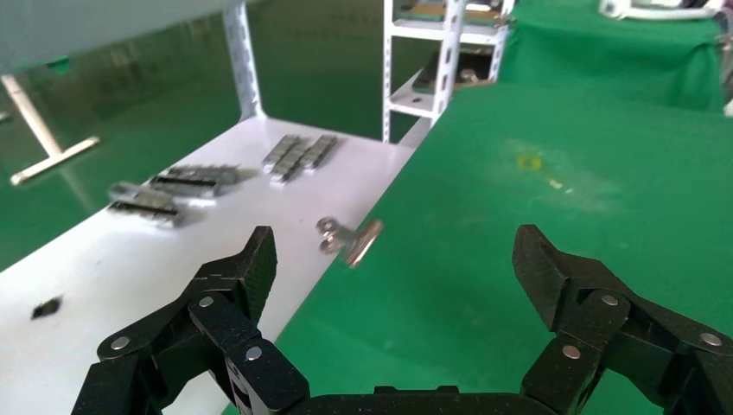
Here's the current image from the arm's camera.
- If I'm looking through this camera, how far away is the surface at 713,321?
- Around 33.7 cm.
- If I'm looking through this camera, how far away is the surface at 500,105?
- Around 64.8 cm.
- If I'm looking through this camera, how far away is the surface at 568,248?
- Around 40.3 cm.
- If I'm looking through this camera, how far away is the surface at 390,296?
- Around 35.5 cm.
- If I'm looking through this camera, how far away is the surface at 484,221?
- Around 43.3 cm.
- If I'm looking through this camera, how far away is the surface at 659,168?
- Around 50.9 cm.
